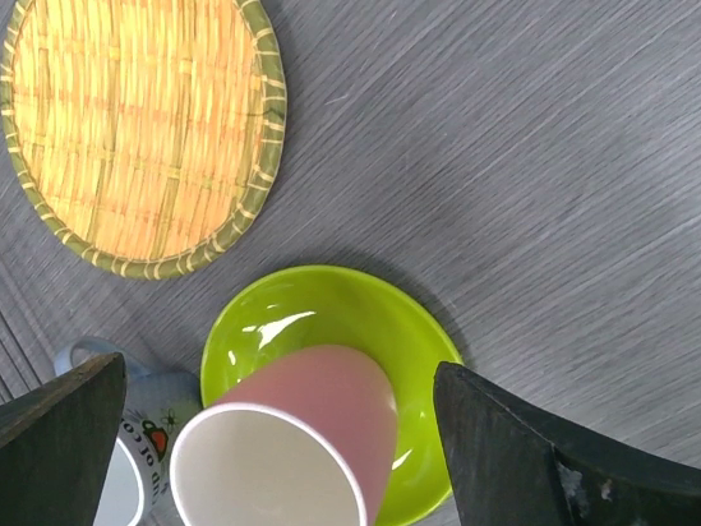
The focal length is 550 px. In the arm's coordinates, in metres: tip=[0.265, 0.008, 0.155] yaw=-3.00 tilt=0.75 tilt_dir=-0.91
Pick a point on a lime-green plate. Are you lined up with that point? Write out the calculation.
Lime-green plate: pixel (304, 314)
Where the gripper would land if lowered vertically: (393, 285)
Offset right in the picture ≈ -0.048 m
Offset up in the picture ≈ -0.023 m
Picture right, in the arm's axes = (cos(yaw), sin(yaw)) = (cos(-3.00), sin(-3.00)) = (-0.990, -0.141)
Picture up, in the arm's axes = (-sin(yaw), cos(yaw)) = (0.141, -0.990)
Move = offset right × picture right + offset up × picture up = -0.048 × (-0.990, -0.141) + (-0.023) × (0.141, -0.990) = (0.044, 0.030) m
New position = tip + move = (0.265, 0.008) + (0.044, 0.030) = (0.309, 0.038) m
Length of the move = √(0.044² + 0.030²) = 0.053 m
Lined up (within 0.02 m)? 0.053 ≥ 0.02, so no
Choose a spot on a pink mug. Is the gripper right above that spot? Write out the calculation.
Pink mug: pixel (277, 484)
Where the gripper would land if lowered vertically: (393, 285)
Offset right in the picture ≈ -0.029 m
Offset up in the picture ≈ -0.079 m
Picture right, in the arm's axes = (cos(yaw), sin(yaw)) = (cos(-3.00), sin(-3.00)) = (-0.990, -0.141)
Picture up, in the arm's axes = (-sin(yaw), cos(yaw)) = (0.141, -0.990)
Move = offset right × picture right + offset up × picture up = -0.029 × (-0.990, -0.141) + (-0.079) × (0.141, -0.990) = (0.018, 0.082) m
New position = tip + move = (0.265, 0.008) + (0.018, 0.082) = (0.283, 0.090) m
Length of the move = √(0.018² + 0.082²) = 0.084 m
Lined up (within 0.02 m)? 0.084 ≥ 0.02, so no
